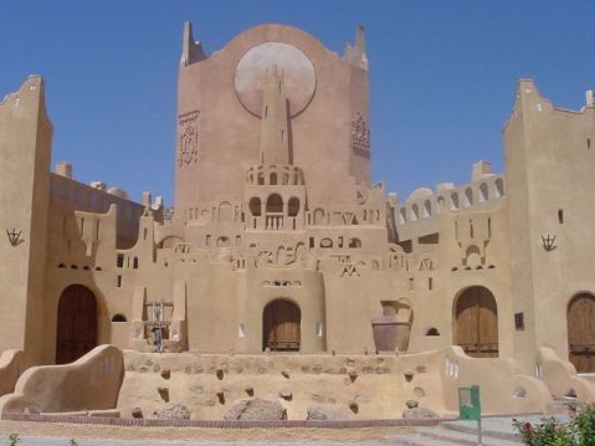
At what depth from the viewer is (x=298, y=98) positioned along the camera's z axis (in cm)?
3709

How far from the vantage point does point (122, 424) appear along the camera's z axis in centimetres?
1564

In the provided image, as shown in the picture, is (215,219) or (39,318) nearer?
(39,318)

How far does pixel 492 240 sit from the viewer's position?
2751cm

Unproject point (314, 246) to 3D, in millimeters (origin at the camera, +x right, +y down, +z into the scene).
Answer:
(694, 944, 31856)

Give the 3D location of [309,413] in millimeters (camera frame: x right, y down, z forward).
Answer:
(317, 4894, 20542)

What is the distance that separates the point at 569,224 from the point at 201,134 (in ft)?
57.3

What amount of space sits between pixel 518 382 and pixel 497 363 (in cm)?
113

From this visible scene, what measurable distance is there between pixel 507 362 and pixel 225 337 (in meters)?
11.0

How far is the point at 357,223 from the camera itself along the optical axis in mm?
33352

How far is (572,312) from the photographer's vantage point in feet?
80.4

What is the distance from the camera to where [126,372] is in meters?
23.3

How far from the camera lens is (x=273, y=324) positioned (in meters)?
29.3

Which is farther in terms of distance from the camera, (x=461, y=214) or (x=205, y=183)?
(x=205, y=183)

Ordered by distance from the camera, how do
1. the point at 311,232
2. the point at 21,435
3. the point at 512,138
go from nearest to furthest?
the point at 21,435, the point at 512,138, the point at 311,232

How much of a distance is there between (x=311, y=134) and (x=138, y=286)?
1187 centimetres

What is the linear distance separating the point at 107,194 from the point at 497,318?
58.6ft

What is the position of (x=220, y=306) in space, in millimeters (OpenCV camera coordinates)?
(-2809, 3033, 28900)

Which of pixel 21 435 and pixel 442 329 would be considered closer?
pixel 21 435

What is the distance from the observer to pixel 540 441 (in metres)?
10.0

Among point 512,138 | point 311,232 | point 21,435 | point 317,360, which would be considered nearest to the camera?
point 21,435

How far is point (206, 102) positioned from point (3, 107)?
1235 centimetres

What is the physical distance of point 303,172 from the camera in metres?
35.9
